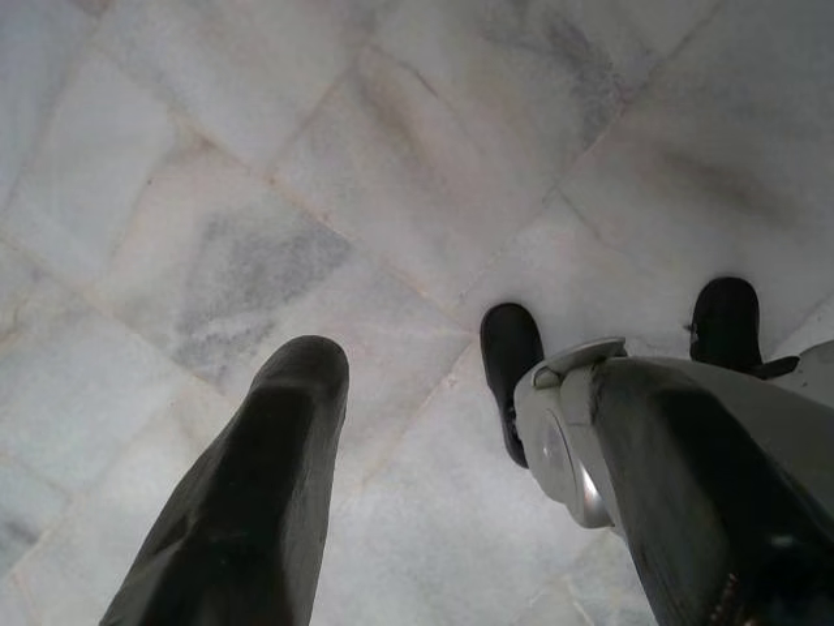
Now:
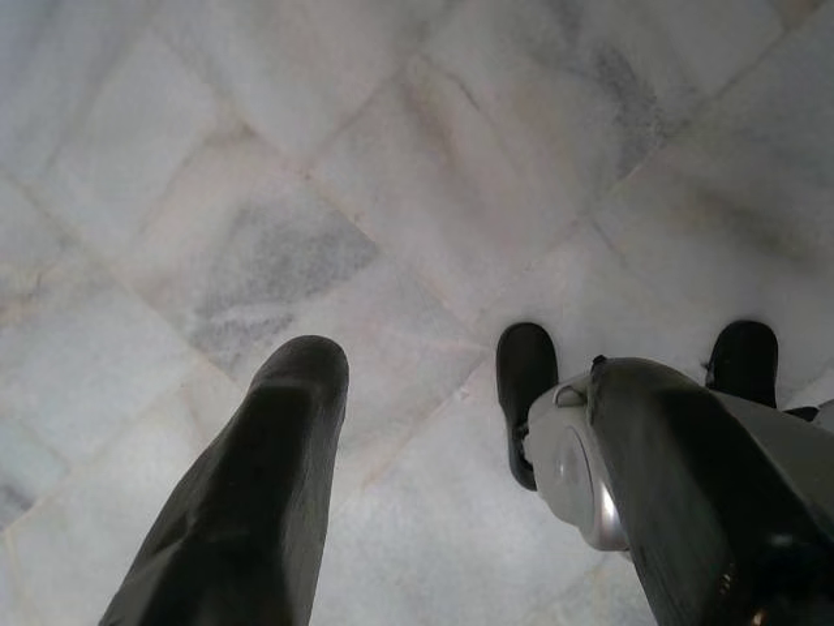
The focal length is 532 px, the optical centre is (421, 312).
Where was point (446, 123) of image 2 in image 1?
[404, 112]
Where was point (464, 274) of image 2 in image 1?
[439, 262]
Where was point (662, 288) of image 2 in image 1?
[637, 255]
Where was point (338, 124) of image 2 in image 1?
[296, 125]
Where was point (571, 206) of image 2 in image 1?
[538, 183]
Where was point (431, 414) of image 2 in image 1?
[423, 404]
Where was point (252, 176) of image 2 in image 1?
[216, 187]
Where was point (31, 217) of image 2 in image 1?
[0, 252]
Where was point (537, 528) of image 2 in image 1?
[539, 505]
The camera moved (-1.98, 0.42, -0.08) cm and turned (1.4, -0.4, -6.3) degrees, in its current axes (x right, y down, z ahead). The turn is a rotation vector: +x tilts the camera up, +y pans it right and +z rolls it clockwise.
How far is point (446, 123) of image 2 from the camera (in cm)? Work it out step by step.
Match in image 1: (404, 112)
Lens distortion: small
With the camera's turn undone = (404, 112) rotated by (-1.4, 0.4, 6.3) degrees = (429, 126)
Shift in x = 429 - 446 = -17 px
Pixels from centre = 429 - 421 = 8 px
Depth = (focal length · move right - pixels from centre · move ahead) / shift = (532 · (-1.98) - 8 · (-0.08)) / (-17) = (-1053.36 - (-0.64)) / (-17) = -1052.72 / (-17) = 61.9 cm
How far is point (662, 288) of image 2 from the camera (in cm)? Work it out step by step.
Match in image 1: (637, 255)
Lens distortion: small
With the camera's turn undone = (637, 255) rotated by (-1.4, 0.4, 6.3) degrees = (645, 292)
Shift in x = 645 - 662 = -17 px
Pixels from centre = 645 - 421 = 224 px
Depth = (focal length · move right - pixels from centre · move ahead) / shift = (532 · (-1.98) - 224 · (-0.08)) / (-17) = (-1053.36 - (-17.92)) / (-17) = -1035.44 / (-17) = 60.9 cm
